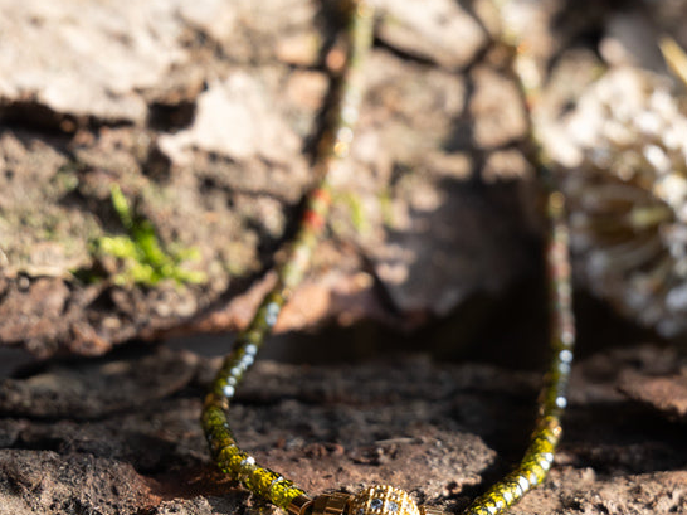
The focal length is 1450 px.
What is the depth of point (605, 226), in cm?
31.7
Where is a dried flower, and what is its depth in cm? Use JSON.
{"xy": [680, 198], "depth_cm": 30.1}
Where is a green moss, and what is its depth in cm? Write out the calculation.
Position in the image: (142, 249)
Edges: (110, 202), (184, 285)
Size in pixels = sqrt((184 - 110)**2 + (285 - 202)**2) = 111 px
Real size ~ 2.2 cm
Distance from the camera = focal length * real size / size in pixels = 1450 * 2.2 / 111 = 28.7 cm
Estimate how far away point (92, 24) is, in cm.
28.8
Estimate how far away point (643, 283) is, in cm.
30.9
